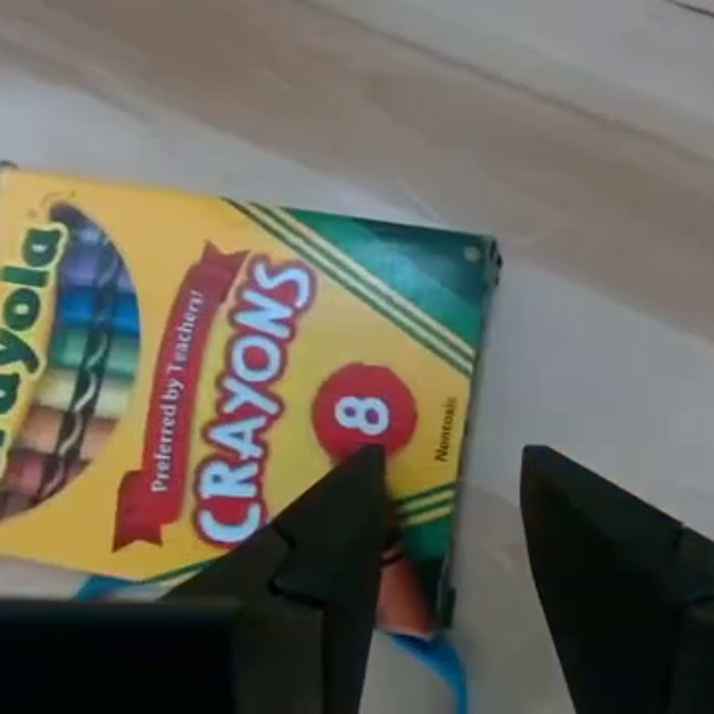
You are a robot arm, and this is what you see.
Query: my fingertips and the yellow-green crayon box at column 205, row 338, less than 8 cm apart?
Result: Yes
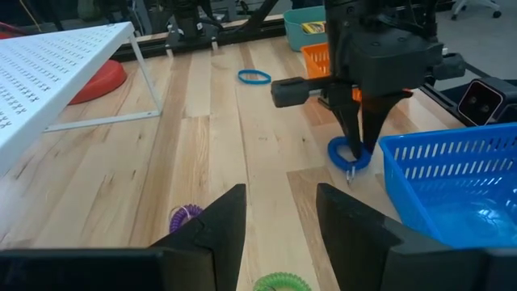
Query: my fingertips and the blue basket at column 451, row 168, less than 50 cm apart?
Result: Yes
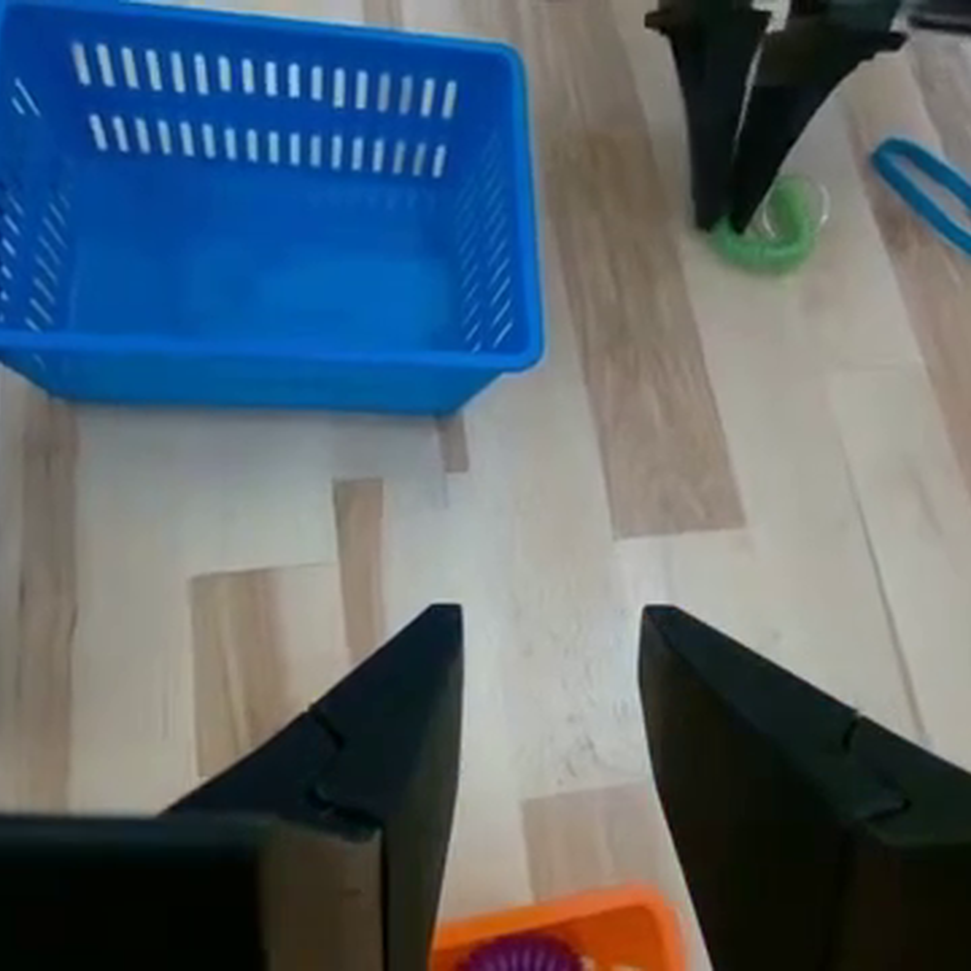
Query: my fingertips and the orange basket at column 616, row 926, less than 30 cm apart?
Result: Yes
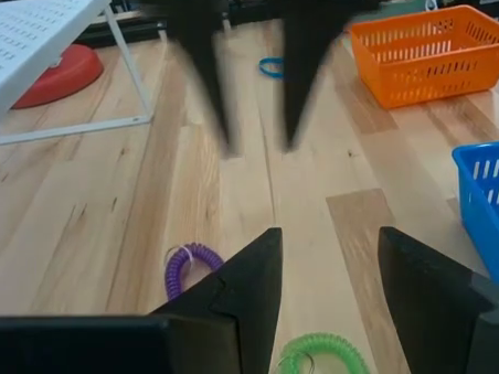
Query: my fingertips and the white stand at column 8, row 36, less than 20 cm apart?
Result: No
